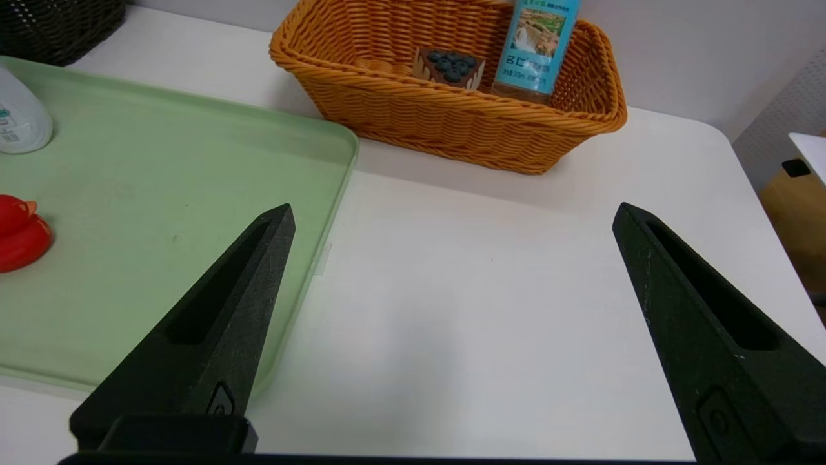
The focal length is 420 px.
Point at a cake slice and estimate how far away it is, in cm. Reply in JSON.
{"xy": [449, 67], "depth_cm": 38.9}
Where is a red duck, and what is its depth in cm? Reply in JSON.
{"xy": [19, 233], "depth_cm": 26.4}
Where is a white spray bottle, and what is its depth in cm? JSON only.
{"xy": [19, 119], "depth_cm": 32.0}
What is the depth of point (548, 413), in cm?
25.8
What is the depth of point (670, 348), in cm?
9.6
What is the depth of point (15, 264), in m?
0.264
